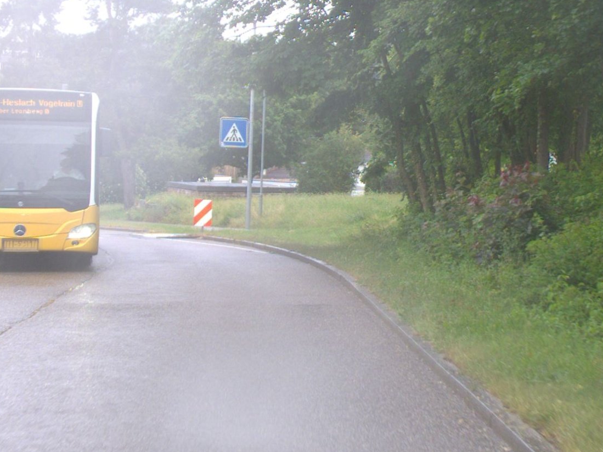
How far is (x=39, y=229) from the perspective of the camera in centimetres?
3070

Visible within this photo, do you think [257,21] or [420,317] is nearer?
[420,317]

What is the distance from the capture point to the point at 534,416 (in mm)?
10776

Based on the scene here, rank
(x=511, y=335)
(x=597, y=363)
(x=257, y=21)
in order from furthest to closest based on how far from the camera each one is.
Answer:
(x=257, y=21) → (x=511, y=335) → (x=597, y=363)

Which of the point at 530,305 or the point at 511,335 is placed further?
the point at 530,305

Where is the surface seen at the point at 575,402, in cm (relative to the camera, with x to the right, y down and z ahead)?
(162, 104, 1111)

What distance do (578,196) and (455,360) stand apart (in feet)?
51.3

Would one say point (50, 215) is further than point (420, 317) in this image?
Yes

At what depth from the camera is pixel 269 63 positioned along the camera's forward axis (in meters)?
34.8

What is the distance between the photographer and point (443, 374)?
14.3m

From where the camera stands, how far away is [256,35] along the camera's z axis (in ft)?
129

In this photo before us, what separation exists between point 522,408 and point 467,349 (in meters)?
3.45

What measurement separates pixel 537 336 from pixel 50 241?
1636 centimetres

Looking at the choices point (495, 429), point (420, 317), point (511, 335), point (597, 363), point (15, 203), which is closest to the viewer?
point (495, 429)

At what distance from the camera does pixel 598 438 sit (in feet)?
31.8

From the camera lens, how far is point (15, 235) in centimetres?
3070

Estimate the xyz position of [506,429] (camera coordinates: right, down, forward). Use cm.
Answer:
(120, 118, 1102)

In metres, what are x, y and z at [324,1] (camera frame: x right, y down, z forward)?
(0.43, -4.11, 34.58)

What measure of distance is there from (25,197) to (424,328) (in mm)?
14403

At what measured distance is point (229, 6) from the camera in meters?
35.6

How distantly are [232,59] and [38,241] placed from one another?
368 inches

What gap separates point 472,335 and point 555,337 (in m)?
0.94

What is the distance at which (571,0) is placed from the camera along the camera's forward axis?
19.4 meters
